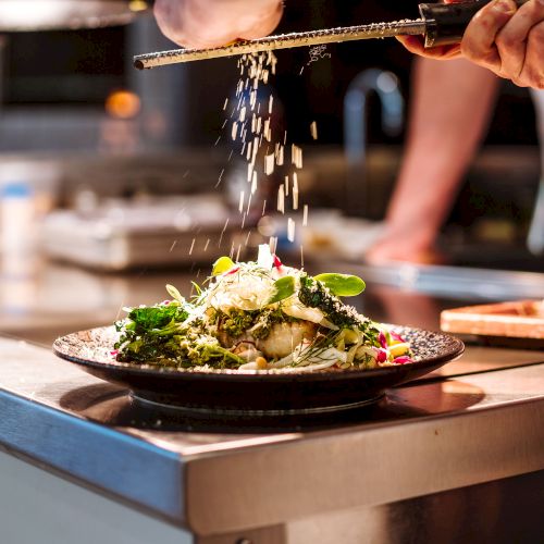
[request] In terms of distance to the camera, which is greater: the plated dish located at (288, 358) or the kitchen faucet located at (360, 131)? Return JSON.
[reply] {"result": "kitchen faucet"}
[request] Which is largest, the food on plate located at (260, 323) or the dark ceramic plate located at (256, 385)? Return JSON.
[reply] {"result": "dark ceramic plate"}
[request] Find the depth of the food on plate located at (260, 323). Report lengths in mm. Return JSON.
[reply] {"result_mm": 1075}
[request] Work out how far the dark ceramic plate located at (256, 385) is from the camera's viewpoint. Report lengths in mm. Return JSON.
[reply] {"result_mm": 1012}
